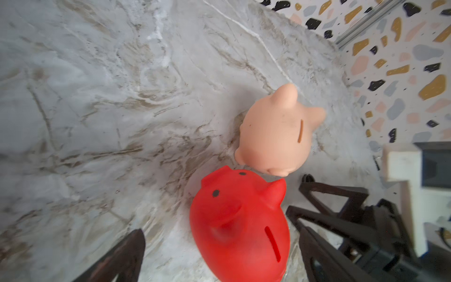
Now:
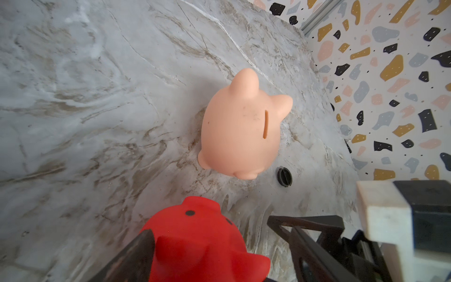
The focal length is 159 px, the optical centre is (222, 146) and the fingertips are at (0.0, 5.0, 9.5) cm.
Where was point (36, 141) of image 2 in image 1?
[126, 127]
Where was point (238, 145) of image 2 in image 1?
[275, 146]
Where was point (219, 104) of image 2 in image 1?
[261, 111]
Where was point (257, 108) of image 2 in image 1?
[294, 117]
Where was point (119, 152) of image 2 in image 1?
[177, 141]
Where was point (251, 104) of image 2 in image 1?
[290, 113]
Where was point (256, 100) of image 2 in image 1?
[294, 110]
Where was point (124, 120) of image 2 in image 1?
[182, 117]
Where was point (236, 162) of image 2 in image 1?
[271, 160]
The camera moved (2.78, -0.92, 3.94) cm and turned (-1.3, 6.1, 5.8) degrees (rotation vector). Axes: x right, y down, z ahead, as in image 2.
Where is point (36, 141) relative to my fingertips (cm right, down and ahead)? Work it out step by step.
Match in image 1: (126, 127)
Lens distortion: small
Without the rotation = (126, 127) rotated by (1.3, -6.1, -5.8) degrees = (99, 133)
Shift in x = 99 - 36 = 63 px
Pixels from centre = 99 - 222 = -123 px
Depth = (focal length × move right - pixels from centre × move ahead) / shift = (159 × 2.78 - (-123) × 3.94) / 63 = (442.02 - (-484.62)) / 63 = 926.64 / 63 = 14.7 cm
Right of the camera = (x - centre x) × depth / focal length = (36 - 222) × 14.7 / 159 = -17.2 cm
Down from the camera = (y - centre y) × depth / focal length = (141 - 146) × 14.7 / 159 = -0.5 cm
From the fingertips = (right, down, depth) - fingertips = (-17.2, -0.5, 14.7) - (0.0, 5.0, 9.5) = (-17.2, -5.5, 5.2) cm
Between the fingers? no
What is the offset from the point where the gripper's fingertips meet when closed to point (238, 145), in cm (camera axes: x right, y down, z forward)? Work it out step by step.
Match in image 1: (275, 146)
Lens distortion: small
Without the rotation = (275, 146) rotated by (1.3, -6.1, -5.8) degrees = (256, 138)
Shift in x = 256 - 238 = 18 px
Pixels from centre = 256 - 222 = 34 px
Depth = (focal length × move right - pixels from centre × move ahead) / shift = (159 × 2.78 - 34 × 3.94) / 18 = (442.02 - 133.96) / 18 = 308.06 / 18 = 17.1 cm
Right of the camera = (x - centre x) × depth / focal length = (238 - 222) × 17.1 / 159 = 1.7 cm
Down from the camera = (y - centre y) × depth / focal length = (145 - 146) × 17.1 / 159 = -0.1 cm
From the fingertips = (right, down, depth) - fingertips = (1.7, -0.1, 17.1) - (0.0, 5.0, 9.5) = (1.7, -5.1, 7.6) cm
Between the fingers? no
